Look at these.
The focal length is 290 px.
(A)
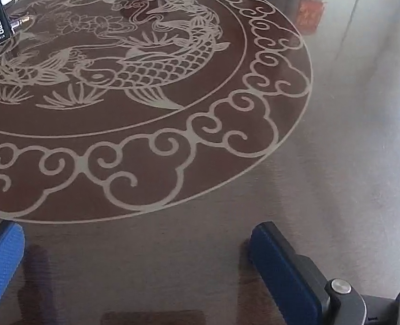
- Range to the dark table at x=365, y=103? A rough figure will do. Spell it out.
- twenty centimetres
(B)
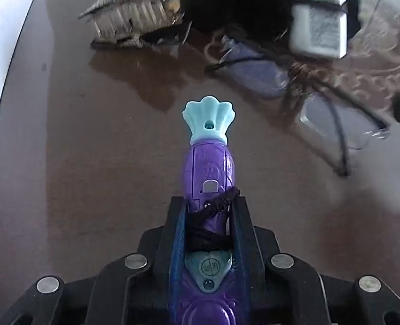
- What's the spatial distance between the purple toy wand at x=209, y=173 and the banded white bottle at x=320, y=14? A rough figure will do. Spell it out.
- eighteen centimetres
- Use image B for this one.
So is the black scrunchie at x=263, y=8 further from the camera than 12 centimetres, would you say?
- yes
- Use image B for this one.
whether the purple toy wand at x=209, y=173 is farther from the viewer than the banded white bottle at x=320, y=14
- no
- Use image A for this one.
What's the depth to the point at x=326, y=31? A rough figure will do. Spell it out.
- twenty-five centimetres
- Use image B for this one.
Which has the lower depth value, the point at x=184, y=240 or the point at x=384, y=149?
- the point at x=184, y=240
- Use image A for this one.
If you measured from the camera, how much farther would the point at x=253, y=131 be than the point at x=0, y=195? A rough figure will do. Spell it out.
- four centimetres
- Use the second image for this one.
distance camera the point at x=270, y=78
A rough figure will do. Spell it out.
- twenty-one centimetres
